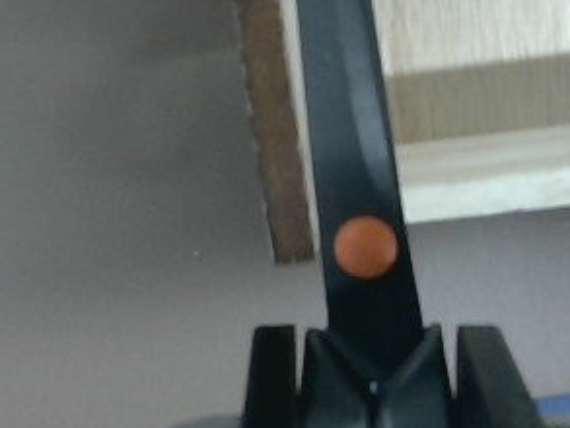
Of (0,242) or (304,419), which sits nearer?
(304,419)

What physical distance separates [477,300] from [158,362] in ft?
0.446

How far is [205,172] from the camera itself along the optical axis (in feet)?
1.202

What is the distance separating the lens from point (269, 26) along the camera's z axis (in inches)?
7.15

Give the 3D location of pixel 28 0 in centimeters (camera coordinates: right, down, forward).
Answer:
(-9.9, -8.2, 34.8)

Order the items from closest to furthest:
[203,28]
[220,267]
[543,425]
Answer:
[543,425] < [203,28] < [220,267]

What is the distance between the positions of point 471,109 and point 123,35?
161 mm

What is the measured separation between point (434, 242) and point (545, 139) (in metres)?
0.147

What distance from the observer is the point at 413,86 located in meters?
0.246

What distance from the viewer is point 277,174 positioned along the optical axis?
7.48 inches

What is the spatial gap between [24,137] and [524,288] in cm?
21.4

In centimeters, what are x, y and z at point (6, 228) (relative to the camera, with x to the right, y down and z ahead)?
(-11.2, 0.6, 37.1)

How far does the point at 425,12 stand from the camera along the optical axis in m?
0.241

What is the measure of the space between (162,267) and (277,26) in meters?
0.209

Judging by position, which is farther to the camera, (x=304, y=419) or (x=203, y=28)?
(x=203, y=28)

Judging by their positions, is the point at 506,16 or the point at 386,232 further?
the point at 506,16

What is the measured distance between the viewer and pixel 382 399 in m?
0.147

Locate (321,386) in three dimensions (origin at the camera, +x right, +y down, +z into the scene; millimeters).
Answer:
(6, 27, 148)

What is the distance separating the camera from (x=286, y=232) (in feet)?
0.632

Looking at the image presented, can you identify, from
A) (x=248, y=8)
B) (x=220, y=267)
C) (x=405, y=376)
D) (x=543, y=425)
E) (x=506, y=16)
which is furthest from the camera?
(x=220, y=267)

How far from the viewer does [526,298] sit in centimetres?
38.3

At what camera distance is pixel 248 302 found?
38.1 centimetres

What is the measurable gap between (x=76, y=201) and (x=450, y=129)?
178mm
